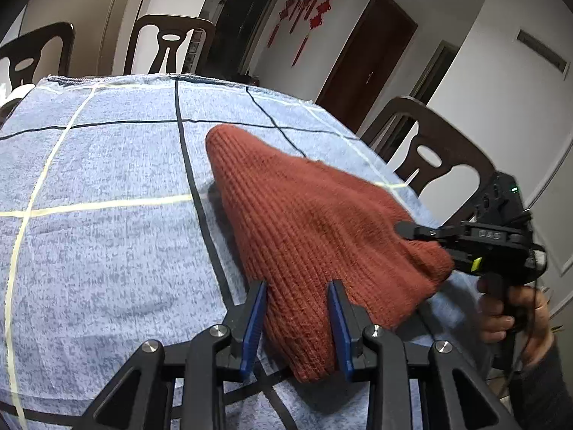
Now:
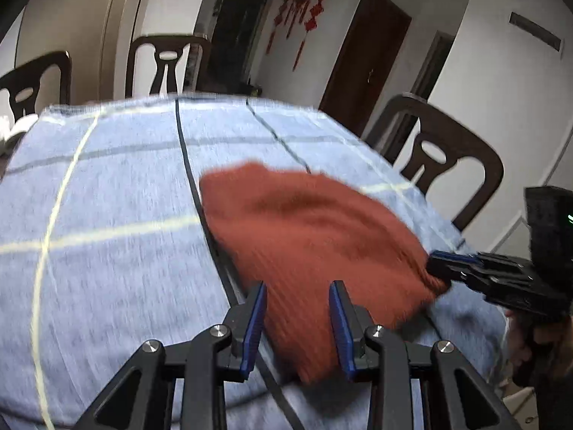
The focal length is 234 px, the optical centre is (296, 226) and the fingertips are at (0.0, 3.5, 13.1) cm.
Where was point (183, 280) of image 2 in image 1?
[170, 259]
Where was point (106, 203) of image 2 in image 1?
[94, 173]
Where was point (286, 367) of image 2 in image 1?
[280, 362]
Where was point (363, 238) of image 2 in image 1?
[363, 231]
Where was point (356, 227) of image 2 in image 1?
[356, 219]
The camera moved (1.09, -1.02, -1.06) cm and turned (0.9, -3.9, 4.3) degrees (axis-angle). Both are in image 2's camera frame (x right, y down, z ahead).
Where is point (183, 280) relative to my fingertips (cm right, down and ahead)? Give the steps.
Match in image 1: (170, 259)
Lens distortion: too large to triangulate
Estimated depth: about 16.1 cm
Right of the camera: about -8.7 cm
Down from the camera: about 4.2 cm
From the fingertips = (right, down, depth) - fingertips = (-8.7, 4.2, 16.1) - (0.0, 3.5, 13.1) = (-8.7, 0.7, 3.0) cm
Between the fingers? no
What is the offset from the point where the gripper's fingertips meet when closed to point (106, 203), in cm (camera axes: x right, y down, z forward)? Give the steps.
Match in image 1: (94, 173)
Lens distortion: too large to triangulate
Estimated depth: about 18.2 cm
Right of the camera: about -19.8 cm
Down from the camera: about -2.4 cm
From the fingertips = (right, down, depth) - fingertips = (-19.8, -2.4, 18.2) - (0.0, 3.5, 13.1) = (-19.8, -5.9, 5.1) cm
Between the fingers? no
